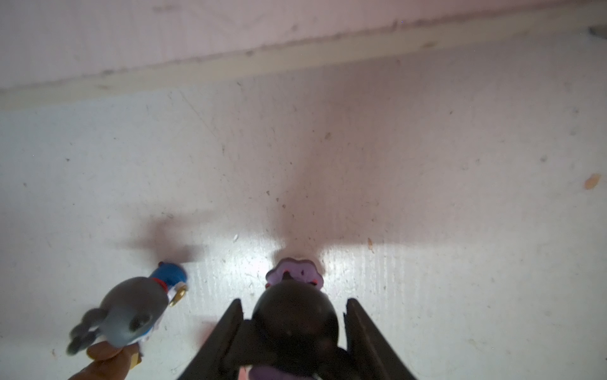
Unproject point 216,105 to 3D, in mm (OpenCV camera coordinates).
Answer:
(-40, -41, 111)

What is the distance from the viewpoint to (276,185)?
120mm

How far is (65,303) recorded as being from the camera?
15.1 cm

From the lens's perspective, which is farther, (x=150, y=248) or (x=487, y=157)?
(x=150, y=248)

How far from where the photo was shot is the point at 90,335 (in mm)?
96

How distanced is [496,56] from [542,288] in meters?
0.119

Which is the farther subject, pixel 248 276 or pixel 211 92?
pixel 248 276

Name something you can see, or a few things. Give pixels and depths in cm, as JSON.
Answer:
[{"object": "dark figurine", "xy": [295, 326], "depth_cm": 7.8}, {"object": "table", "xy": [426, 164], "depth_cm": 11.0}]

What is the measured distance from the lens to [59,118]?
119 mm

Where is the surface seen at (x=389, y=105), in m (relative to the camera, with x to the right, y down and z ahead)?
(0.048, -0.039, 0.106)

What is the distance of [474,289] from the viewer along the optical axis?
0.403 feet

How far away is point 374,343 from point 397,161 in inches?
3.14

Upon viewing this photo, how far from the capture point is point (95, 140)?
12.0 centimetres

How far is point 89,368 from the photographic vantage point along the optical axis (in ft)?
0.434

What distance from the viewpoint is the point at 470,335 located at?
13.0 centimetres

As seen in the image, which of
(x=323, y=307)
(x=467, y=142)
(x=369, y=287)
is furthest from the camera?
(x=369, y=287)

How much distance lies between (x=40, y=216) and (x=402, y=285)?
0.750 ft

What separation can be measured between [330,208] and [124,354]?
165 millimetres
